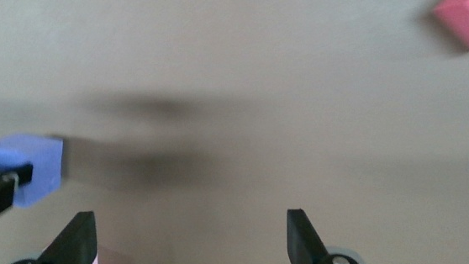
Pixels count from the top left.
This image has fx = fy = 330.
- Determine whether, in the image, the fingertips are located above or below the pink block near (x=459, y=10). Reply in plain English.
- In the image, the fingertips are below the pink block near (x=459, y=10).
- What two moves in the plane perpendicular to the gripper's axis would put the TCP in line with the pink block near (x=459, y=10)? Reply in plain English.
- Needs 0.232 m to the right and 0.121 m up to point at the pink block near (x=459, y=10).
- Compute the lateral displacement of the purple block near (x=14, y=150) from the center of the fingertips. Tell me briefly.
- That's 0.199 m to the left.
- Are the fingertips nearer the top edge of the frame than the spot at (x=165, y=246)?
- Yes.
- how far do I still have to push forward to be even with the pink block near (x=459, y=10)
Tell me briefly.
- Around 0.138 m forward.
